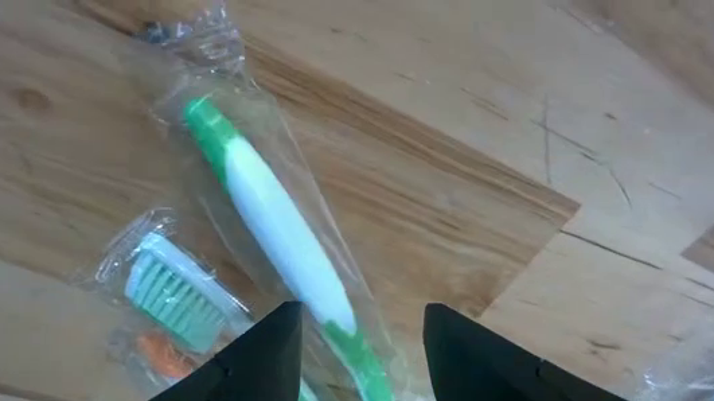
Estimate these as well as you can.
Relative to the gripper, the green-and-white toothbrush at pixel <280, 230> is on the left.
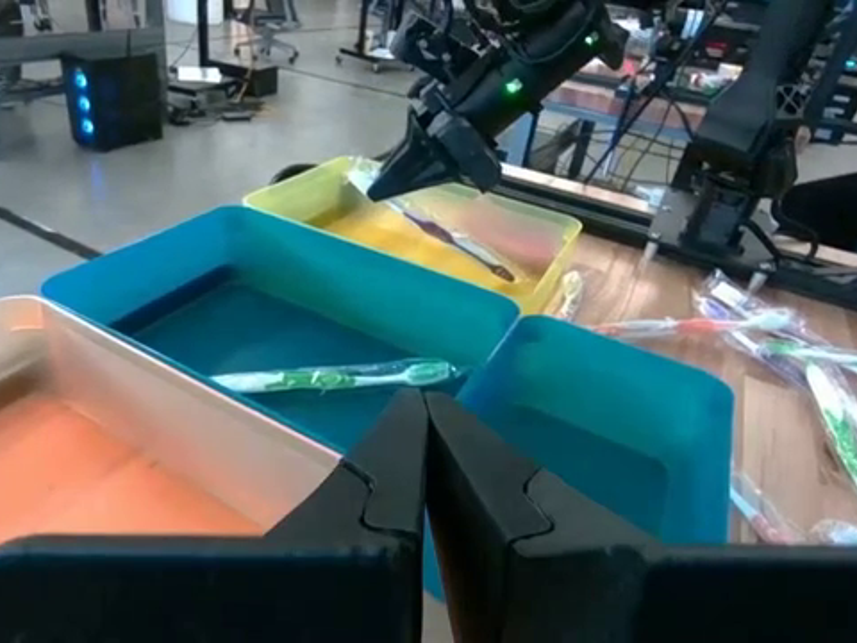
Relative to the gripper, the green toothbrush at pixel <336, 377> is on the left.
